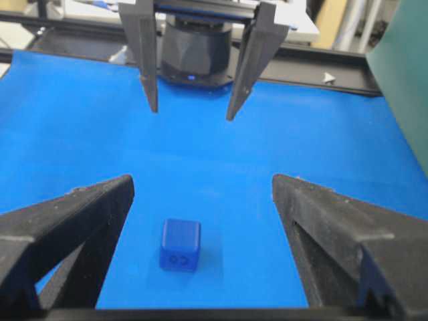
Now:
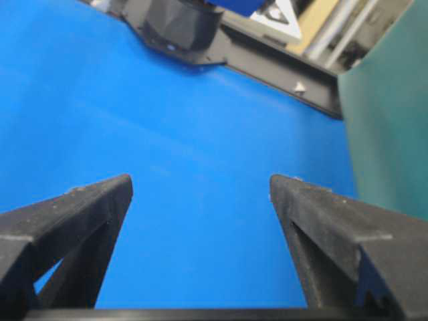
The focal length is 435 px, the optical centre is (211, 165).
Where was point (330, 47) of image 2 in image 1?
[357, 34]
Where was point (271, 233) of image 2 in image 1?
hidden
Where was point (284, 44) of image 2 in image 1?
[308, 43]
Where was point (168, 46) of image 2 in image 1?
[188, 77]
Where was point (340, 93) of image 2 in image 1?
[372, 71]
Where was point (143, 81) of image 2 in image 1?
[172, 115]
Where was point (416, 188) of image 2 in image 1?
out of view
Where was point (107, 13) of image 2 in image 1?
[125, 65]
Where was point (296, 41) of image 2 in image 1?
[315, 36]
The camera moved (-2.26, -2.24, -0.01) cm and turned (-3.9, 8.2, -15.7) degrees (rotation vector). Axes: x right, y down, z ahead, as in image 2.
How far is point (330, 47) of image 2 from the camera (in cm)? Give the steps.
In image 1: (357, 34)
Lens distortion: small
With the camera's turn undone = (357, 34) rotated by (3.9, -8.2, 15.7) degrees = (326, 43)
Parallax in x = 326 - 330 = -4 px, too small to triangulate
Depth ≈ 285.8 cm
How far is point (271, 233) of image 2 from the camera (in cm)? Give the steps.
In image 1: hidden, so can't triangulate
Depth ≈ 57.1 cm
